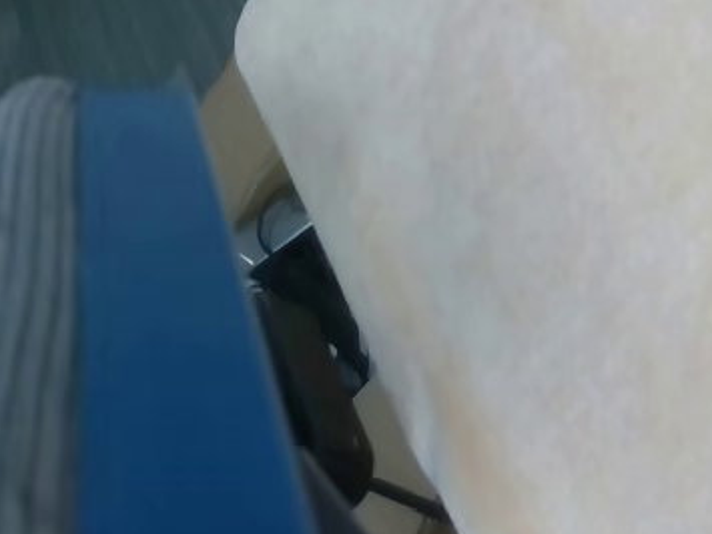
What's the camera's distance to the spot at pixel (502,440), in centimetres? 40.5
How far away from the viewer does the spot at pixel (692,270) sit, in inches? 14.3
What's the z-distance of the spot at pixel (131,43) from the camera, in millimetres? 2552
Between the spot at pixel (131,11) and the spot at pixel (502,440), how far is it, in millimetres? 2334
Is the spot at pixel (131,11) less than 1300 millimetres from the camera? no
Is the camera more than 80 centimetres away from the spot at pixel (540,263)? no
